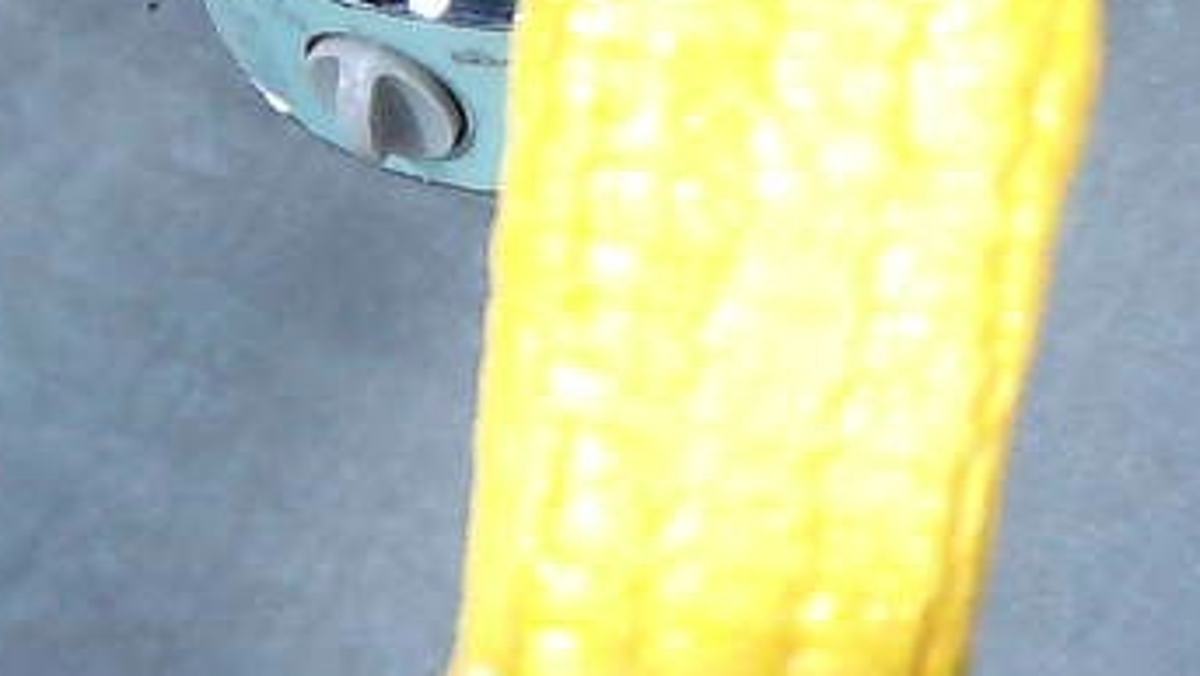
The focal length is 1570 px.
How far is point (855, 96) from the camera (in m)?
0.095
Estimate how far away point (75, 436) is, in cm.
44.4
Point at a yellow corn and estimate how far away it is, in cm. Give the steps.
Pixel: (802, 71)
Endpoints: (485, 387), (1006, 445)
Apparent size = sqrt((1006 - 485)^2 + (445 - 387)^2) = 524 px
True size ≈ 3.3 cm
Distance = focal length * true size / apparent size = 1570 * 3.3 / 524 = 9.9 cm
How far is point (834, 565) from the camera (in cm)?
9.9
